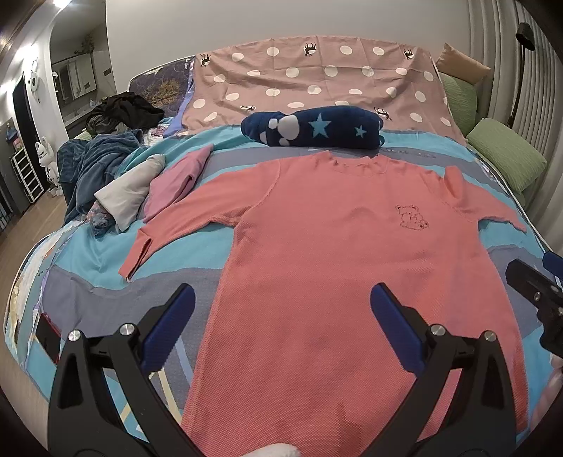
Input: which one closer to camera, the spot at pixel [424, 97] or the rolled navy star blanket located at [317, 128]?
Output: The closer one is the rolled navy star blanket located at [317, 128].
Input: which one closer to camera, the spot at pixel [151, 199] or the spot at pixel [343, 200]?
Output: The closer one is the spot at pixel [343, 200].
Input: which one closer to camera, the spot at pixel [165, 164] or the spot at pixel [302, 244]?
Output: The closer one is the spot at pixel [302, 244].
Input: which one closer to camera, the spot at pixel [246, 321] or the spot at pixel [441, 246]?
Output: The closer one is the spot at pixel [246, 321].
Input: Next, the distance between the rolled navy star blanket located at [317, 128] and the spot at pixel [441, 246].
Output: approx 36.4 centimeters
